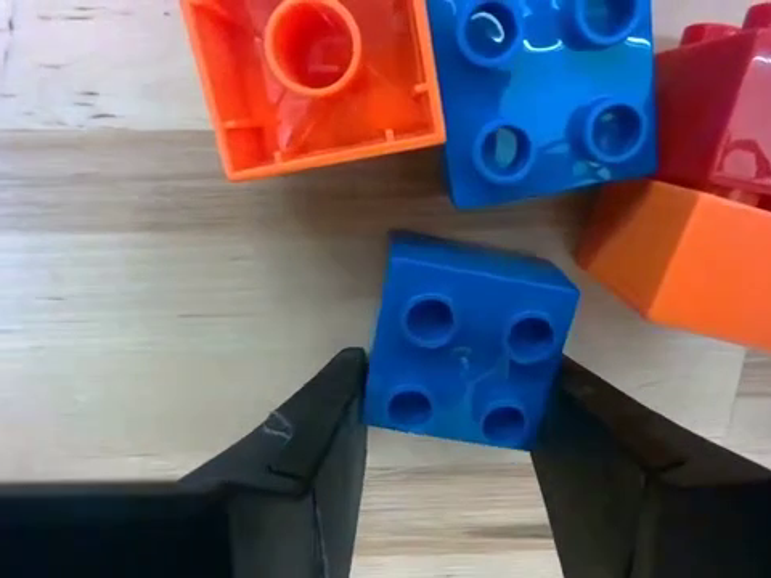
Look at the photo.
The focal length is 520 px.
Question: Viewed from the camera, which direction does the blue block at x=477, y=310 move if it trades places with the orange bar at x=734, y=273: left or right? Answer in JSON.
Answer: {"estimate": "right"}

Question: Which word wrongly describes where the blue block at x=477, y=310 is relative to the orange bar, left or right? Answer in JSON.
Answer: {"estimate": "right"}

